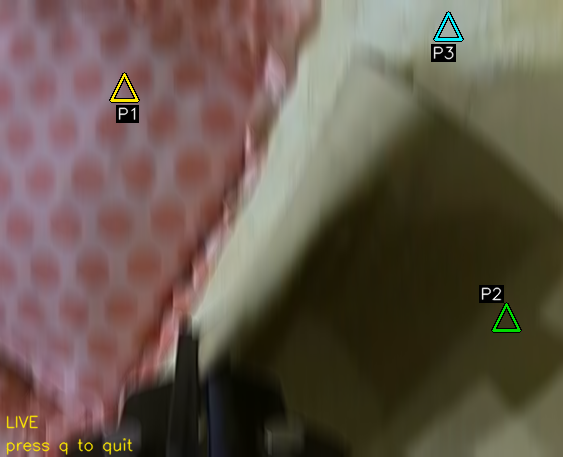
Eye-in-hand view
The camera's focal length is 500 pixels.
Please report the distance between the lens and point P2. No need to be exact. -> The estimated depth of point P2 from the camera is 13cm.
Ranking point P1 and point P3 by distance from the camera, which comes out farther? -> Between point P1 and point P3, the more distant from the lens is point P1.
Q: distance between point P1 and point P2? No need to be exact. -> The distance of point P1 from point P2 is about 31cm.
